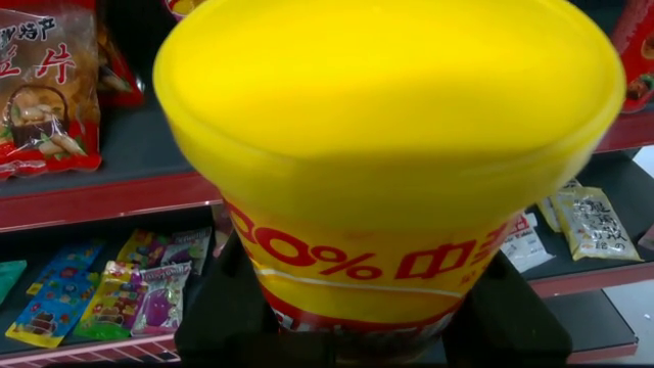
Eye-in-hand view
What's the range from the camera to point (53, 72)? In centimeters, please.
About 38.5 cm from the camera.

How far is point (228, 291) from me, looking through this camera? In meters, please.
0.076 m.

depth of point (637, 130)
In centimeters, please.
Its depth is about 36.4 cm.

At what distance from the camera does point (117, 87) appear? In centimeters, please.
It's 47.3 cm away.

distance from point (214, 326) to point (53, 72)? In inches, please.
Estimated: 18.3 in.

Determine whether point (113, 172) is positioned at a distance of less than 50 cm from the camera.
yep

